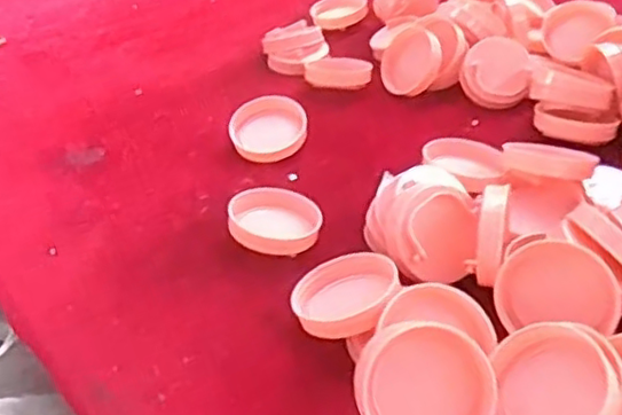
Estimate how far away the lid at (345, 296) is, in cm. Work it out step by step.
Edge pixels: (292, 291), (397, 291)
True span ≈ 8.9 cm
Apparent span = 397 - 292 = 105 px
Focal length ≈ 700 px
Depth = focal length × true span / apparent span = 700 × 8.9 / 105 = 59.3 cm
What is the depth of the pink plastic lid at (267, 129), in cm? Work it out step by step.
Edge pixels: (227, 128), (308, 128)
True span ≈ 9.6 cm
Apparent span = 308 - 227 = 81 px
Depth = focal length × true span / apparent span = 700 × 9.6 / 81 = 83.0 cm
